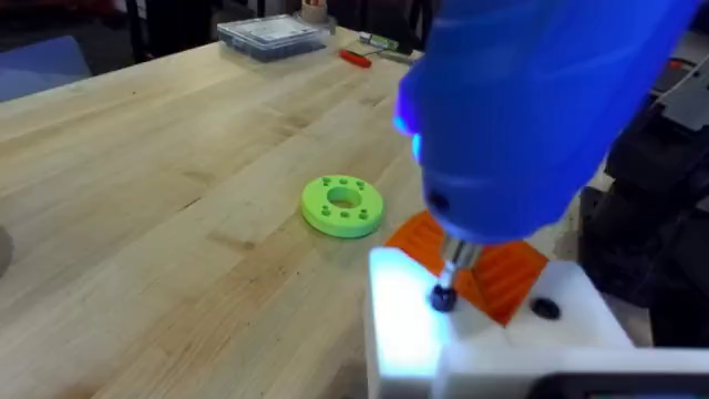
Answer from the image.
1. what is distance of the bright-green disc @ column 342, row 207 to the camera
44.3 centimeters
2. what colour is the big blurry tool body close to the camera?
Blue
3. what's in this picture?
A wrist or gripper camera view of a light wooden table with a green ring-shaped part with small holes on it, a blue tool and white and orange gripper parts up close, and a clear plastic case and a few other items at the back.
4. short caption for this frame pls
Green ring on a wooden workbench
